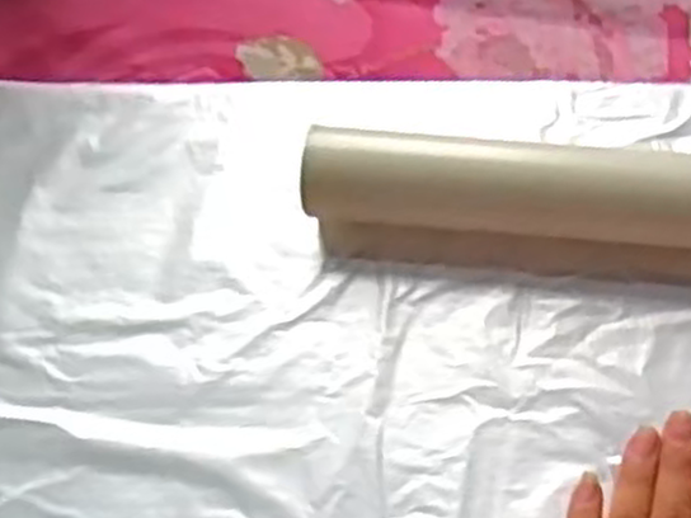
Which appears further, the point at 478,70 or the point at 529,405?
the point at 478,70

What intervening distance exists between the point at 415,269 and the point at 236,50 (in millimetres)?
148

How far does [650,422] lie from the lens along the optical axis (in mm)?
366

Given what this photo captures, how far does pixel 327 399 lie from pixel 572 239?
0.121m

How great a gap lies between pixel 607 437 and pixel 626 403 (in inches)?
0.63

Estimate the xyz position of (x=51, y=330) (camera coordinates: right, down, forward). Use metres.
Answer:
(-0.118, 0.029, 0.428)

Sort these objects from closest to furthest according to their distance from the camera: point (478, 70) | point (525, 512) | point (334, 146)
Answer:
point (525, 512) → point (334, 146) → point (478, 70)

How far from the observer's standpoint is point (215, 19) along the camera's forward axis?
49.1 centimetres

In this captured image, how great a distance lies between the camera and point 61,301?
1.421ft

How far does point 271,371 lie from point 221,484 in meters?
0.047

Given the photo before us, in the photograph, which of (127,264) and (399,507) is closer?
(399,507)

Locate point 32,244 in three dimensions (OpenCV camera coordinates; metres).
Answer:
(-0.130, -0.007, 0.445)

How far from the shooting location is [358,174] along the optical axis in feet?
1.316

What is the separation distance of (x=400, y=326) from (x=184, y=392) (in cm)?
8.9

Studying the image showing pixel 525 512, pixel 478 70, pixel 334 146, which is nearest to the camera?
pixel 525 512

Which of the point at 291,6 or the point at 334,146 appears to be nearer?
the point at 334,146

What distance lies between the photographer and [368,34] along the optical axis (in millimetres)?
471

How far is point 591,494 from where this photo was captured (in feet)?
1.120

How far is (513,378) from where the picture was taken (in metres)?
0.384

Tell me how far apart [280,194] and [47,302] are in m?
0.105

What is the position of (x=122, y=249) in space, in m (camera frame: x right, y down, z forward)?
(-0.092, -0.004, 0.439)

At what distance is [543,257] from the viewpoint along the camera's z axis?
0.405 meters

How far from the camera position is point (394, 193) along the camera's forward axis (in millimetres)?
404
